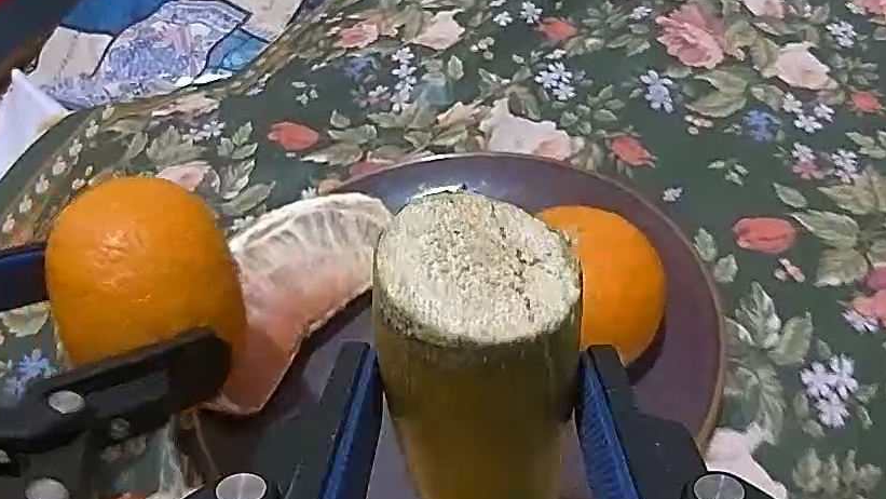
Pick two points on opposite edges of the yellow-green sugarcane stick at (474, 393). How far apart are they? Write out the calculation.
Actual span ~ 3.2 cm
Opposite edges: (384, 393), (574, 393)
Span in pixels = 574 - 384 = 190 px
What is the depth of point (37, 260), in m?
0.171
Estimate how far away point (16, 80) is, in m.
0.696
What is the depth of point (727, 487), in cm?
7.5
